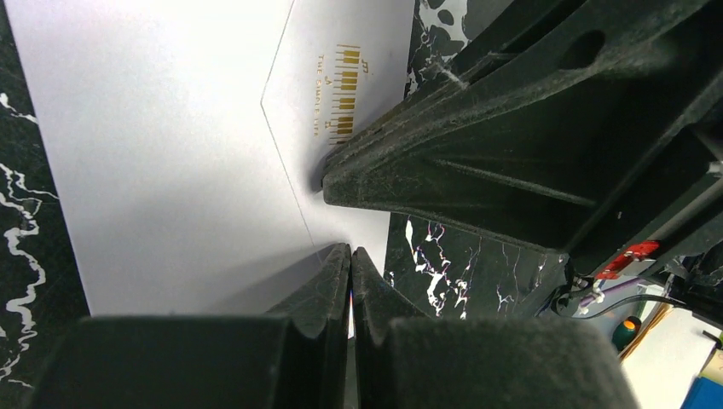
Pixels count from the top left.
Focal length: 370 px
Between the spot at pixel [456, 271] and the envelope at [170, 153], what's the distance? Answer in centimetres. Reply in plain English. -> Estimated: 17.3cm.
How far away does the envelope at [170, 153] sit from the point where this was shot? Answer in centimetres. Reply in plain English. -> Its depth is about 9.7cm.
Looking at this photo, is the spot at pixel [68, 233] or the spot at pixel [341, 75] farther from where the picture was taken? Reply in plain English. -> Probably the spot at pixel [341, 75].
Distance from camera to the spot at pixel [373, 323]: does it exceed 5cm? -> Yes.
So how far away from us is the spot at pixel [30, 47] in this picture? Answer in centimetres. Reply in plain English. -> About 7.4cm.
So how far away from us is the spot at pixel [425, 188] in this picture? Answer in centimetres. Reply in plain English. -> The camera is 11.8cm from the spot at pixel [425, 188].
